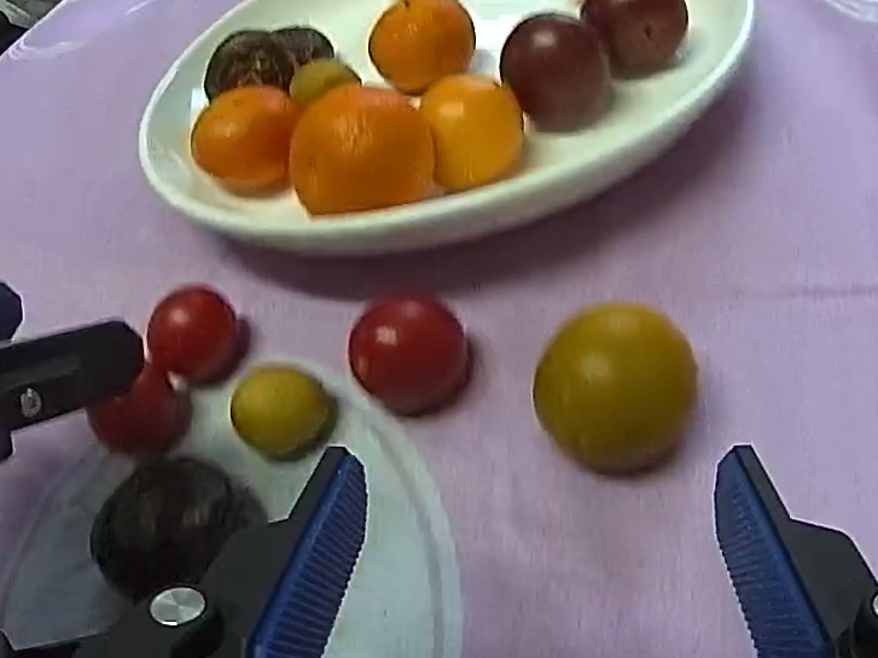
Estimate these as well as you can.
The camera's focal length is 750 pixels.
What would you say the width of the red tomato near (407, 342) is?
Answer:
3.2 cm
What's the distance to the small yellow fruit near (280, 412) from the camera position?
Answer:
18.8 cm
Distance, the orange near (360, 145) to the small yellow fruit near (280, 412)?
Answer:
7.8 cm
